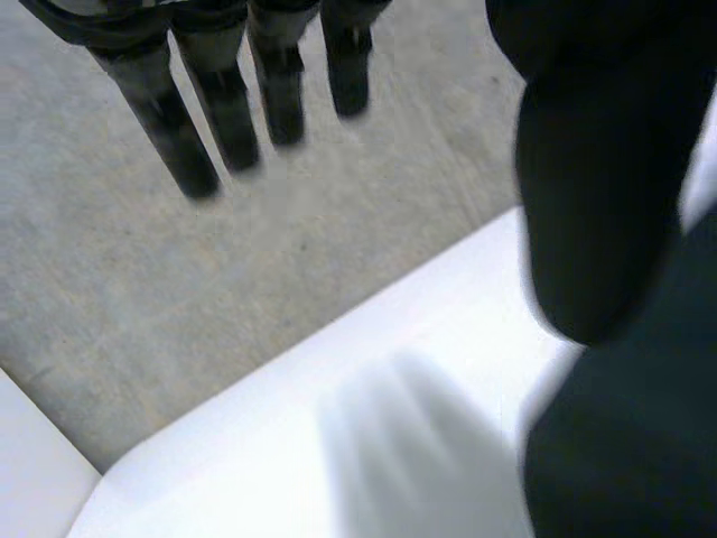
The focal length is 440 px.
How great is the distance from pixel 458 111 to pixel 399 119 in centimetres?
7.6

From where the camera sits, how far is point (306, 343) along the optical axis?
1.789 feet

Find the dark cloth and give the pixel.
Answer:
(627,450)

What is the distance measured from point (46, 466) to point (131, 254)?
0.241 meters

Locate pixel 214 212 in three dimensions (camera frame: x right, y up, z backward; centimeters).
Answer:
(-16.7, 7.0, -50.7)

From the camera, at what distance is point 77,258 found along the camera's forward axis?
0.492m

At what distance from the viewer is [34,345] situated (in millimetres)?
503

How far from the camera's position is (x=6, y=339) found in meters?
0.496

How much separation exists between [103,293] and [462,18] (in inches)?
20.75

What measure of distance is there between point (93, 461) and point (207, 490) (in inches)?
9.52

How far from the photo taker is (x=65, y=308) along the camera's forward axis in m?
0.501

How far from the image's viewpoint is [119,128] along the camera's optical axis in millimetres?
473

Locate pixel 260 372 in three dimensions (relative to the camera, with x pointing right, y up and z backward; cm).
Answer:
(-12.2, -12.3, -53.9)

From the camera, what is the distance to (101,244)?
1.618 ft

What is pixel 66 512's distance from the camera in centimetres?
45.4
